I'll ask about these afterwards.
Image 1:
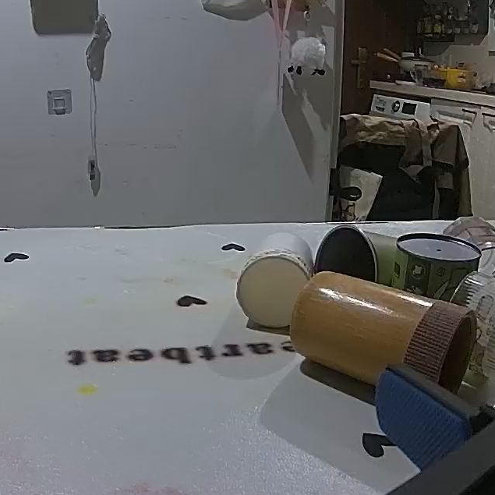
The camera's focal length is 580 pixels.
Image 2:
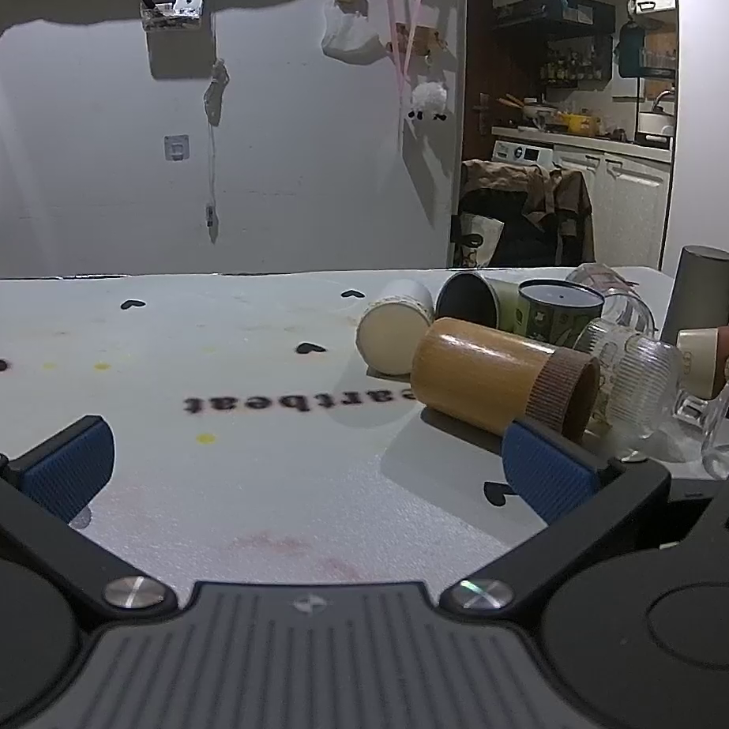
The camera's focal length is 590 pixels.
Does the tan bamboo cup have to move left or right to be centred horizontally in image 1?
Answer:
left
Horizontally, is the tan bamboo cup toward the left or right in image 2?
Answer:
right
